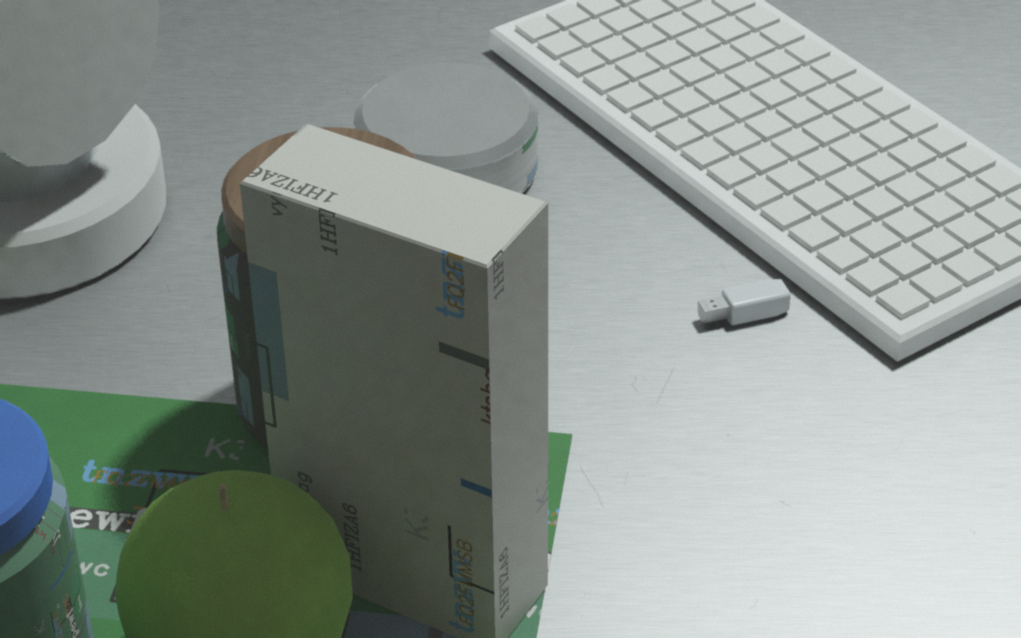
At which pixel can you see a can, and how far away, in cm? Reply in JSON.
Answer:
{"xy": [458, 120], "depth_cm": 101.9}

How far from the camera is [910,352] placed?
93.8cm

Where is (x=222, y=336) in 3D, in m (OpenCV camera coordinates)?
(-0.124, 0.008, 0.956)

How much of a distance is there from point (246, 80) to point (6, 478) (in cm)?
46.6

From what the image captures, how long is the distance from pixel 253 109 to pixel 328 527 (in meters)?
0.363

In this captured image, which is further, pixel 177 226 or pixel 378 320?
pixel 177 226

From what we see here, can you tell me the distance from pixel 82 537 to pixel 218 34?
0.364m

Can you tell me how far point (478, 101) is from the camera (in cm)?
103.1

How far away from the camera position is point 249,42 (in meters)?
1.137

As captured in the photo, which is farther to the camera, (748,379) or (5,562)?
(748,379)

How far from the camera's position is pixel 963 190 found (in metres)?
1.004

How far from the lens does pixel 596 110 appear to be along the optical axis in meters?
1.064

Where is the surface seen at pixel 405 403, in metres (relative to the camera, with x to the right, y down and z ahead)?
(-0.036, 0.029, 0.756)

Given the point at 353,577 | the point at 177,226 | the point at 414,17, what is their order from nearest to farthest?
the point at 353,577 → the point at 177,226 → the point at 414,17

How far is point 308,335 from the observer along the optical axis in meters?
0.762

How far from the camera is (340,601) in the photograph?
0.773 m

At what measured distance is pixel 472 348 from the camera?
0.723 metres

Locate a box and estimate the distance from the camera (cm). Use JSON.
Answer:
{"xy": [408, 372], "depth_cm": 74.6}

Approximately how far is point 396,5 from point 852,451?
39.7 cm
